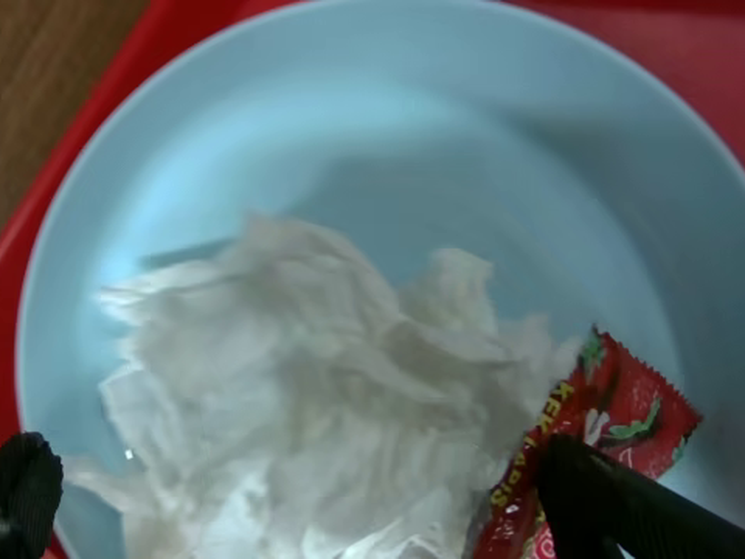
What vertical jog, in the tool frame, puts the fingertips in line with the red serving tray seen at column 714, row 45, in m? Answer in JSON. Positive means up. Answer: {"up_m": 0.070}
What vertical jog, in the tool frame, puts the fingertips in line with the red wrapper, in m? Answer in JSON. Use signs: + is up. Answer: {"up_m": 0.004}
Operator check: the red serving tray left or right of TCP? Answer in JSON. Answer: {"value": "right"}
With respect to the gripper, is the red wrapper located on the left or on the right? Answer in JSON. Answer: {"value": "right"}
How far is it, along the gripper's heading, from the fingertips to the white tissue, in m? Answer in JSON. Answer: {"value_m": 0.030}
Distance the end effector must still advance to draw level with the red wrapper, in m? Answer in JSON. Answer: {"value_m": 0.011}
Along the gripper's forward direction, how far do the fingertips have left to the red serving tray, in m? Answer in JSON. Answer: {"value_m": 0.065}
